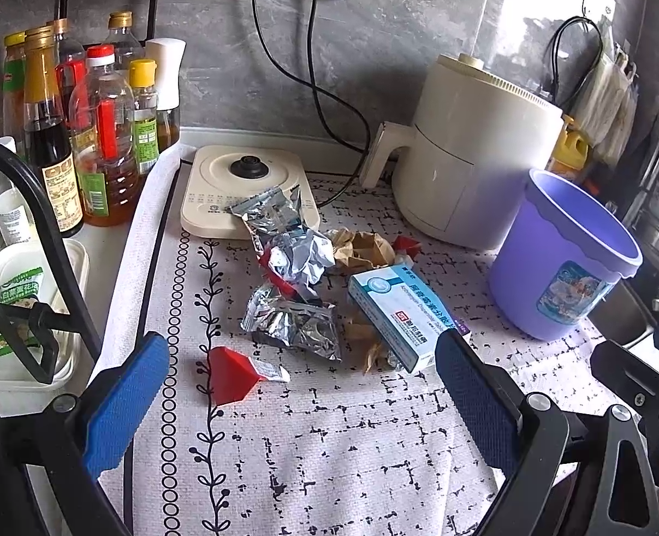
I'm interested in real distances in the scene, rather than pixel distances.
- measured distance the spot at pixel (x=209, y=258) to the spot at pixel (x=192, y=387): 15.8cm
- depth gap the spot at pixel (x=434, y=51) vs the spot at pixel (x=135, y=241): 16.4cm
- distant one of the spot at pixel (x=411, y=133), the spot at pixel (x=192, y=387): The spot at pixel (x=411, y=133)
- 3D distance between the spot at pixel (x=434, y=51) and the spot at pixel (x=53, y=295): 65.3cm
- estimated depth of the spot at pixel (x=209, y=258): 35.8cm
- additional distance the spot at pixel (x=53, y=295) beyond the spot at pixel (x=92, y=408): 18.0cm
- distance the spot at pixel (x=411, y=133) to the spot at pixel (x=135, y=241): 40.1cm
